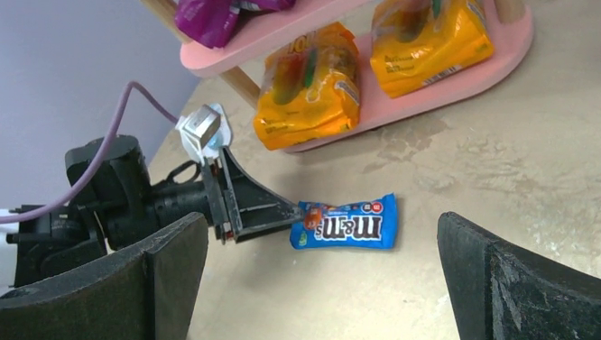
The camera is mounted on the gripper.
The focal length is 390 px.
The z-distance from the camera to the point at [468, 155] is 41.7 cm.
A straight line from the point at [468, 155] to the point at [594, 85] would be 13.9 cm long.
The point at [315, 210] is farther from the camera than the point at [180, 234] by 35.9 cm.
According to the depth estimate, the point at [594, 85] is 37.4 cm from the camera.
